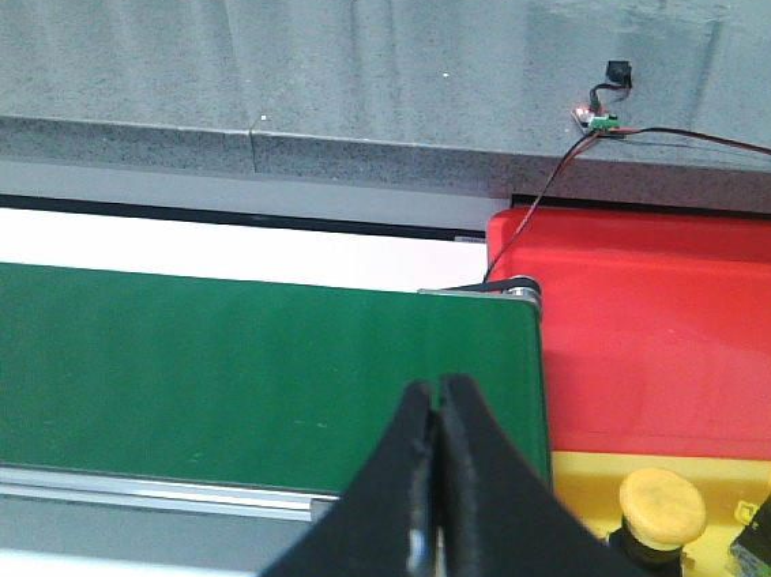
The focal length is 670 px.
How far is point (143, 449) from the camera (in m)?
0.322
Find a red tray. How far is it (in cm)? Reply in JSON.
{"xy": [703, 335], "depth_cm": 50.7}
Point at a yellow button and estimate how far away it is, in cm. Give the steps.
Pixel: (664, 508)
Endpoints: (623, 508), (704, 508)
Apparent span = 704 - 623 = 81 px
True span ≈ 3.6 cm
Depth = focal length · true span / apparent span = 670 · 3.6 / 81 = 29.8 cm
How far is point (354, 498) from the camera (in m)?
0.077
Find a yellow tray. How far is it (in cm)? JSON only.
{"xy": [589, 478], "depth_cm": 36.9}
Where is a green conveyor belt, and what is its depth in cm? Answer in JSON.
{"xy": [138, 373], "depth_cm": 36.2}
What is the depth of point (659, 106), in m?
0.626
